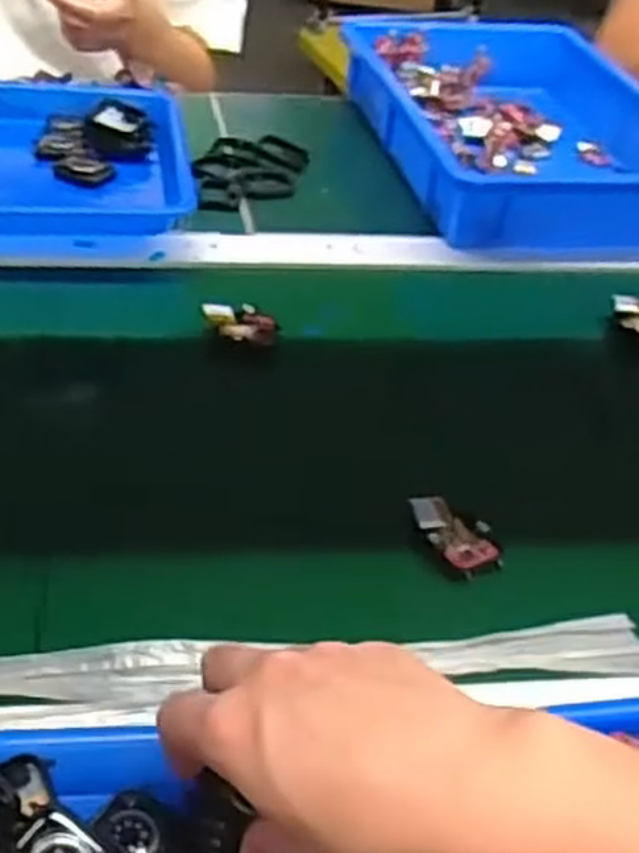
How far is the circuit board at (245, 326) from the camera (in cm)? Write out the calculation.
Endpoints: (203, 321), (279, 327)
True size: about 5.2 cm
Size in pixels = sqrt((279 - 203)^2 + (327 - 321)^2) = 76 px
Focal length: about 970 px
Depth = focal length * true size / size in pixels = 970 * 5.2 / 76 = 66.4 cm
